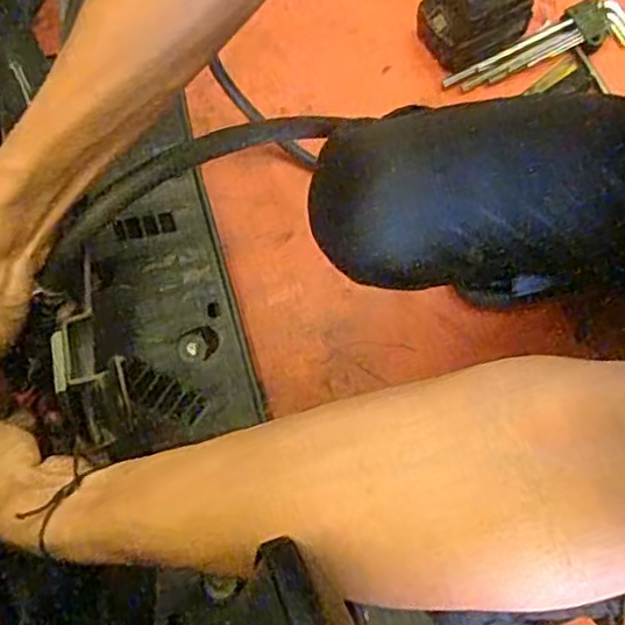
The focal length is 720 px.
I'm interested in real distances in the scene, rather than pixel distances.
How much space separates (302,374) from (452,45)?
0.399 m

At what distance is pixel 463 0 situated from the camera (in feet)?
2.485

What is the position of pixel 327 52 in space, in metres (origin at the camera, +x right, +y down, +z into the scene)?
(0.018, -0.301, 0.815)

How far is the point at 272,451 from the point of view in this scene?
0.258 m

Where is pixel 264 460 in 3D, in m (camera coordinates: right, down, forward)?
(-0.017, 0.052, 0.256)

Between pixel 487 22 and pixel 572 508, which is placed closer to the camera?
pixel 572 508

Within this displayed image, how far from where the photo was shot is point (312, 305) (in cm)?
74.7

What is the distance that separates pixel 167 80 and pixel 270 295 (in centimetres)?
44.5

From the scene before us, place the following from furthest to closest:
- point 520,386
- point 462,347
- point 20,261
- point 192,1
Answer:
point 462,347
point 20,261
point 192,1
point 520,386

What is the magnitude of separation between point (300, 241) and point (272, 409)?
0.602ft

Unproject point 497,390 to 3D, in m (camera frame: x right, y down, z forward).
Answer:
(0.056, 0.023, 0.217)

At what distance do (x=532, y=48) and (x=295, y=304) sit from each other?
15.71 inches

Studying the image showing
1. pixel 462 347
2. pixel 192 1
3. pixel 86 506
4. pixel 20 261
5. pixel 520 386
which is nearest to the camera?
pixel 520 386

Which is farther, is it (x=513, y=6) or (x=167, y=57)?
(x=513, y=6)

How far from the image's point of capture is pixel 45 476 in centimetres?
34.6

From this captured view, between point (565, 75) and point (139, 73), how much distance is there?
0.642m

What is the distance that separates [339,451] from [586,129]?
268 mm

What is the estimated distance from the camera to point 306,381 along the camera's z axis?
2.347 ft

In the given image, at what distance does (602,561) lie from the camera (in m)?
0.183

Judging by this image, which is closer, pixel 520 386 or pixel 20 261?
pixel 520 386

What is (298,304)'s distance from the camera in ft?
2.449

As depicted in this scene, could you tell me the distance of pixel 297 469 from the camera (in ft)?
0.793

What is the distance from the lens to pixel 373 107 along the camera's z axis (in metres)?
0.826
